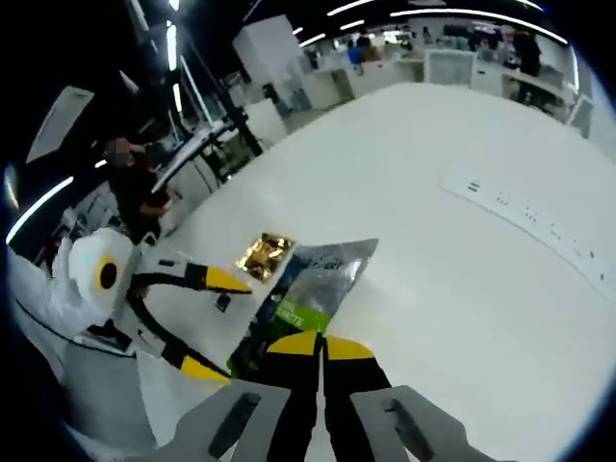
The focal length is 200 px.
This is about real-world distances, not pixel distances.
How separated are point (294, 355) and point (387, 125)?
0.431 meters

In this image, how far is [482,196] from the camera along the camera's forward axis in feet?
0.585

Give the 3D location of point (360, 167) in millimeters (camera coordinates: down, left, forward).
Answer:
(-109, -60, 291)

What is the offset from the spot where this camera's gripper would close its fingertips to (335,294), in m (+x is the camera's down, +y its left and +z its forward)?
(-0.017, 0.001, 0.013)

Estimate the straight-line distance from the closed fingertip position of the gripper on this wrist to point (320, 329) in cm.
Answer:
1.2

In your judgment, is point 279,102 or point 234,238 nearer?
point 234,238

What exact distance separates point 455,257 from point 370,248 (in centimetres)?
8.6

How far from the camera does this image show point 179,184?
1.394 meters

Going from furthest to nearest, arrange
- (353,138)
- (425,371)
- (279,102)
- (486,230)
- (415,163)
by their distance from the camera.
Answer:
(279,102) → (353,138) → (415,163) → (486,230) → (425,371)

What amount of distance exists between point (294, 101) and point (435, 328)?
13.798 ft

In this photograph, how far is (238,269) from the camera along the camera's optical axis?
0.251m

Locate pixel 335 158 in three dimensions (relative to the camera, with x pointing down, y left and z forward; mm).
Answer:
(-143, -26, 335)

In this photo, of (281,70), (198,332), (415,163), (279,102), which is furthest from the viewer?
(279,102)

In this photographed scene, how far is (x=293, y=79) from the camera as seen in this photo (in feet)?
9.498

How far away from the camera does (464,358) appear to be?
0.104m

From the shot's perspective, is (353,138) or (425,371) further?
(353,138)

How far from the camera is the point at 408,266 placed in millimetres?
172

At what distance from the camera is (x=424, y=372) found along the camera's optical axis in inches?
4.41

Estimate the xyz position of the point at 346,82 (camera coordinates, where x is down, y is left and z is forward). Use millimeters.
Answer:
(-2487, -401, 2478)

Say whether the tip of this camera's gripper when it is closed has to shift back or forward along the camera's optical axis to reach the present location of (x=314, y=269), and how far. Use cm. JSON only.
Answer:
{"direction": "forward", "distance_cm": 4.8}

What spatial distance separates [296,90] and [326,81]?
0.731 metres

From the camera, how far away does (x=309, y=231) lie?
245 millimetres

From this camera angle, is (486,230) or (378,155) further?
(378,155)

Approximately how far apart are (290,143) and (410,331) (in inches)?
18.68

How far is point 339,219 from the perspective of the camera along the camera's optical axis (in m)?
0.239

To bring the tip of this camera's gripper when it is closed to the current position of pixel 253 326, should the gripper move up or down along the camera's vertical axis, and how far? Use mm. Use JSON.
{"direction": "down", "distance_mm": 31}

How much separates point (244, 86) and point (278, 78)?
2.236 feet
